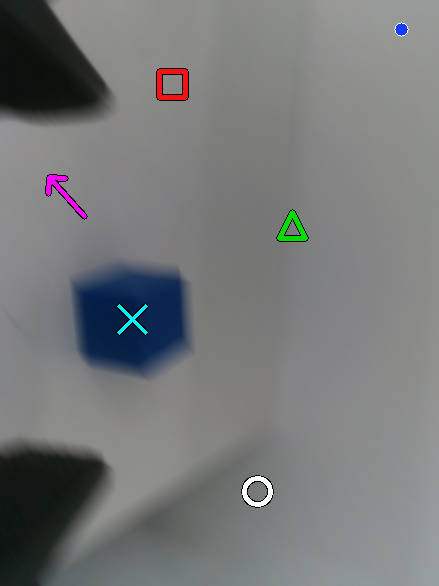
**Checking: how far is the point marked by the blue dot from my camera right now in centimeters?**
57.6 centimetres

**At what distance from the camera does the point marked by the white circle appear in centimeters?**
68.7 centimetres

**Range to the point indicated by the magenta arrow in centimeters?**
32.0 centimetres

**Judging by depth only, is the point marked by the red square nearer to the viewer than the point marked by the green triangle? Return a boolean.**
true

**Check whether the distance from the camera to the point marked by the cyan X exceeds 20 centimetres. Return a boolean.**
true

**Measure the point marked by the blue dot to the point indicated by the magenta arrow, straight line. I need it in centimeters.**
44.5 centimetres

